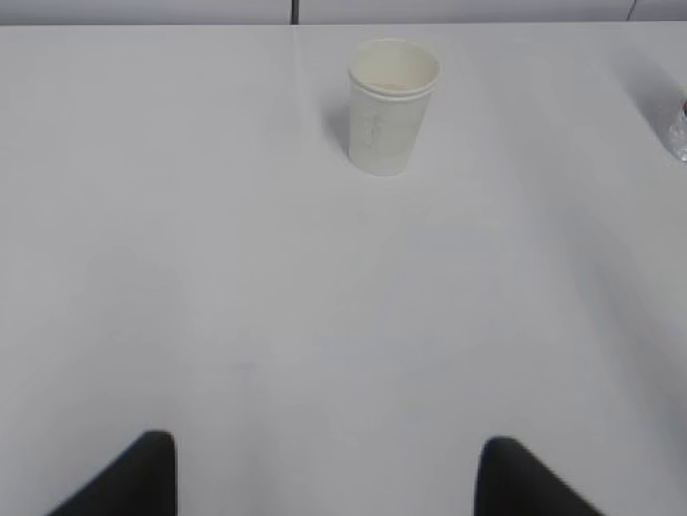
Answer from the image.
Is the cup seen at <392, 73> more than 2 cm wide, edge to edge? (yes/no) Yes
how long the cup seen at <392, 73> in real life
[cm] About 10.1 cm
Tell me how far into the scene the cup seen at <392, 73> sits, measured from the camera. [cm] About 51.5 cm
